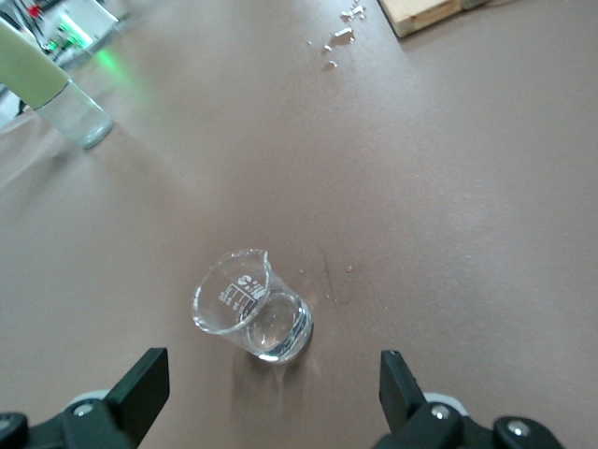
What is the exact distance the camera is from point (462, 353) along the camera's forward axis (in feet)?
0.591

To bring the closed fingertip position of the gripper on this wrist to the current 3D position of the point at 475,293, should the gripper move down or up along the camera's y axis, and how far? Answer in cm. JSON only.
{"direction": "up", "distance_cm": 2.4}

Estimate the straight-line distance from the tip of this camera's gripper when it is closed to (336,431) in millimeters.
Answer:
58

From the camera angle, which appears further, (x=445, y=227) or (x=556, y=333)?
(x=445, y=227)

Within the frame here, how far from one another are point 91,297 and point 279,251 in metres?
0.205

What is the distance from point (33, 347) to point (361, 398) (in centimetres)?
32.3

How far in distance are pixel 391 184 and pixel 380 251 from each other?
0.056 metres

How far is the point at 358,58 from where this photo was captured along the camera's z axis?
1.240 feet

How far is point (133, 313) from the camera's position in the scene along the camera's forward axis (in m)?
0.305

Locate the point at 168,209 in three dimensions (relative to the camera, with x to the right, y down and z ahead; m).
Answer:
(-0.137, -0.018, 0.372)

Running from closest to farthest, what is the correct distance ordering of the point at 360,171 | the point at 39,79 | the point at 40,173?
1. the point at 360,171
2. the point at 39,79
3. the point at 40,173

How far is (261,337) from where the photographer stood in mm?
203

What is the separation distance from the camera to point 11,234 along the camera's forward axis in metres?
0.512

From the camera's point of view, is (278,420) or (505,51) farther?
(505,51)

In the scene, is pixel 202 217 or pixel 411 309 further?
pixel 202 217

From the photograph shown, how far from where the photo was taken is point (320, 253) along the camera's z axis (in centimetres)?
25.5

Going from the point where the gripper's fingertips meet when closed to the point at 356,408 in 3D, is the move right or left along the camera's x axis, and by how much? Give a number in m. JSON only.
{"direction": "right", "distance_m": 0.039}

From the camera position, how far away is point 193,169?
39.4cm

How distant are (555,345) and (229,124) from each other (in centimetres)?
36.5

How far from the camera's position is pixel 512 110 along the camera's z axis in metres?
0.252

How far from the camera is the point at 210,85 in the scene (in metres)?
0.504

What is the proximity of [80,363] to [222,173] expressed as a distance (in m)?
0.208

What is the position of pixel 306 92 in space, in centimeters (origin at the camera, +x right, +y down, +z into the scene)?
(0.6, -14.2, 38.3)

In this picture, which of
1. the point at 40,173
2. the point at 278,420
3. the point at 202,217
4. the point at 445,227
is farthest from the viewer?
the point at 40,173

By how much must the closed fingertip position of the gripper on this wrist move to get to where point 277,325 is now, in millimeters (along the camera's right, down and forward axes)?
(-3, -2, 46)

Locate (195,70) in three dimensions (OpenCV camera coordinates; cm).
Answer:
(-16.5, -24.2, 56.0)

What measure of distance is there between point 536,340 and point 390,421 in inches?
3.49
